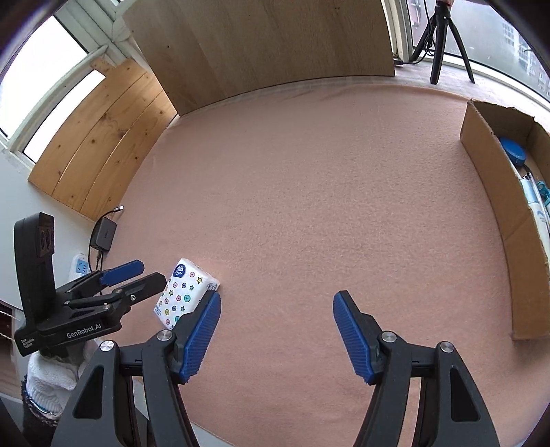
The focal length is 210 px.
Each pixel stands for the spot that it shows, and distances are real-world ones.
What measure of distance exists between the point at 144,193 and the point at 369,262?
0.423 m

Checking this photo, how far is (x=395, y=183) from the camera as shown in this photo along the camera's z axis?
193 millimetres

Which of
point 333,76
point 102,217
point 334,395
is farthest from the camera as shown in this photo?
point 102,217

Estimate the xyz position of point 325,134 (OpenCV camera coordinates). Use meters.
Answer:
(0.067, -0.139, 0.255)

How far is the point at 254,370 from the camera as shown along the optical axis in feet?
0.564

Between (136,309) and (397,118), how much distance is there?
1.547 ft

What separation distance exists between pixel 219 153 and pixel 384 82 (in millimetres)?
329

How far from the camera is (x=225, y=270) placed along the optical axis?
8.91 inches

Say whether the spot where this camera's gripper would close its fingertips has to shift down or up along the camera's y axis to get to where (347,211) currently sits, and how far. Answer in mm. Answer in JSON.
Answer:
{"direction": "up", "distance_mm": 63}

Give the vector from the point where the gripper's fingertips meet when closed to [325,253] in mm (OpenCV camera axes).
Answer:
(45, -23, 65)

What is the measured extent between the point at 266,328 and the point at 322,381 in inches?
2.82

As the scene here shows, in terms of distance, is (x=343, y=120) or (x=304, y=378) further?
(x=343, y=120)

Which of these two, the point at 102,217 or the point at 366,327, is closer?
the point at 366,327

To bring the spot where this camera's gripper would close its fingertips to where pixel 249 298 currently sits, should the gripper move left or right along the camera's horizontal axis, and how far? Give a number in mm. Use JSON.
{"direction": "left", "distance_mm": 27}

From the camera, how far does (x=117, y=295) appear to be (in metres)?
0.135

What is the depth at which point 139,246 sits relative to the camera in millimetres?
310

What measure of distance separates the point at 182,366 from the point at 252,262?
0.160m

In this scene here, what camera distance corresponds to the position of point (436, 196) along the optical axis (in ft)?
0.560

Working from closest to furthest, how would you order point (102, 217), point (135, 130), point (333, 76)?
point (333, 76) → point (102, 217) → point (135, 130)

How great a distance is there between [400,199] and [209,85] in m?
0.485

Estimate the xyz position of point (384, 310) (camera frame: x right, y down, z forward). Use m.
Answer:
(0.091, 0.060, 0.154)

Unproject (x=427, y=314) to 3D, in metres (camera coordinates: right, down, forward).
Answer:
(0.128, 0.064, 0.138)

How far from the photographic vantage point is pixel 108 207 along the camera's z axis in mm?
388

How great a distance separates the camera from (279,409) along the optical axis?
5.80 inches

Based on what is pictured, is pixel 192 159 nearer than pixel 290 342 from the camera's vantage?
No

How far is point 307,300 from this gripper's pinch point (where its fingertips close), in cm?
6.3

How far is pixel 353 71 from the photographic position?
0.293 metres
